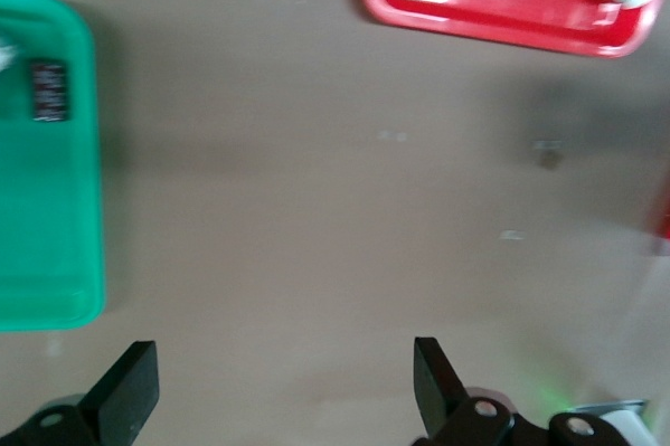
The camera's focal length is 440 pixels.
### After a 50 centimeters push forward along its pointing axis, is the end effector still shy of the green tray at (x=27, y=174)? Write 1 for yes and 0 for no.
0

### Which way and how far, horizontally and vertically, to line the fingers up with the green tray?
Move 26.9 centimeters left and 4.7 centimeters up to align with the green tray.

